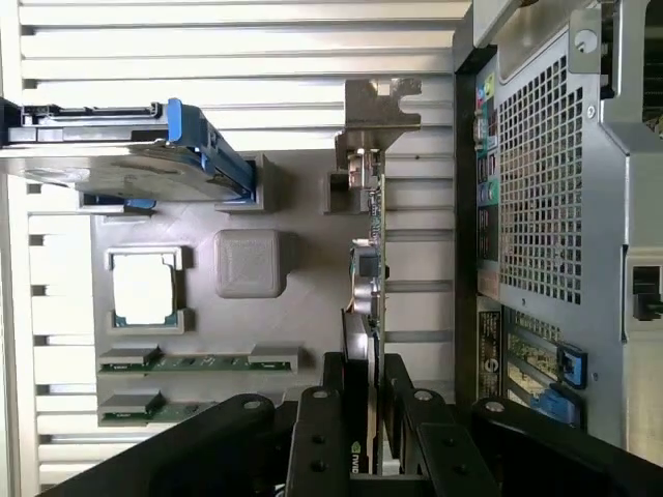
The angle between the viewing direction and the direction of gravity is 2°.
